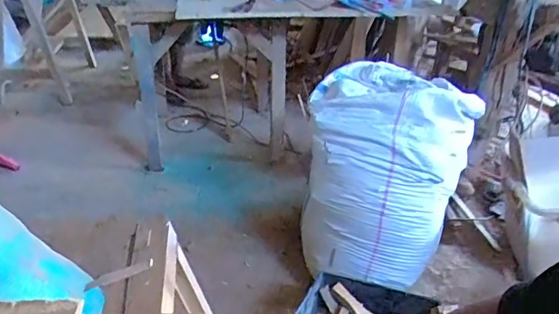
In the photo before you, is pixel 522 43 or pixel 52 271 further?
pixel 522 43

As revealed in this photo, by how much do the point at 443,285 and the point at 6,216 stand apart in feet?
4.338

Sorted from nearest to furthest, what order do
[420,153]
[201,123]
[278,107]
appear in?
[420,153] → [278,107] → [201,123]

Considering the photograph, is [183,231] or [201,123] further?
[201,123]

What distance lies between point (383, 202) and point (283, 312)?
50.3cm

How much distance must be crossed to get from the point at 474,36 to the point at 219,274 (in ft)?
5.258

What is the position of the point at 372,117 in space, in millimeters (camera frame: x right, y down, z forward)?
(254, -108, 1350)

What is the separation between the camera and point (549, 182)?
5.349 ft

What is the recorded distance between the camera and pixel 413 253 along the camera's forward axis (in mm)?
1498

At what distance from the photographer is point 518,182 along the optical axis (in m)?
1.496

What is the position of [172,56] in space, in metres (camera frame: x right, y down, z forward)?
(-0.602, -0.562, 2.783)

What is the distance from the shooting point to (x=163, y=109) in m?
2.528

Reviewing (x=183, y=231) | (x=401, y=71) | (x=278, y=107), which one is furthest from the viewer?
(x=278, y=107)

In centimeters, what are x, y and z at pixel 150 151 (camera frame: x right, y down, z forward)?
(-56.4, -2.5, 216.8)

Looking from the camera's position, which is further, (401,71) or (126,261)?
(401,71)

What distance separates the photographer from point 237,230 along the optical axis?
1912 millimetres

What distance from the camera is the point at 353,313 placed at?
4.660 feet

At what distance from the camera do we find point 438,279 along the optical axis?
5.463 feet

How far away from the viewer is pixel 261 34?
6.983 ft

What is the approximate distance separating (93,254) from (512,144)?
152.5cm

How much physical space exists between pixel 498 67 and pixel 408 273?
0.744 meters

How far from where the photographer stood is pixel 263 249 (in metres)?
1.846

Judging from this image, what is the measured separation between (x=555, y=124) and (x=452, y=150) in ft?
4.119
